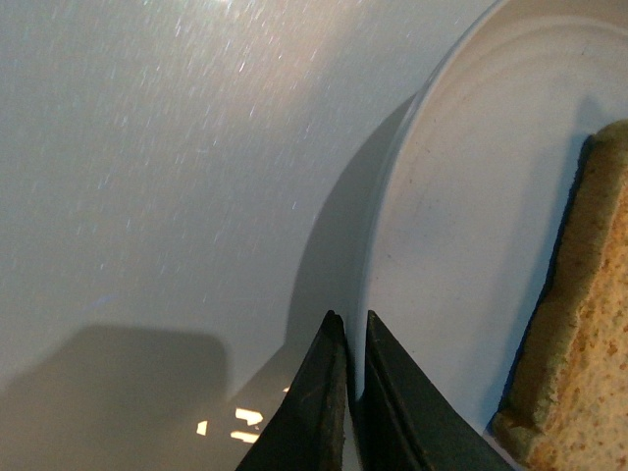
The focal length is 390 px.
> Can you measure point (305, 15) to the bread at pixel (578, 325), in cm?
About 11.7 cm.
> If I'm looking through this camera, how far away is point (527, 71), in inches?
I'd estimate 4.7 in.
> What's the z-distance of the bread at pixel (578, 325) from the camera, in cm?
The bread at pixel (578, 325) sits about 11.4 cm away.
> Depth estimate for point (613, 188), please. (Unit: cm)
Roughly 12.1 cm.
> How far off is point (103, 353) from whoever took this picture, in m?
That's 0.097 m.
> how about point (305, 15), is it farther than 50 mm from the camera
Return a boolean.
true
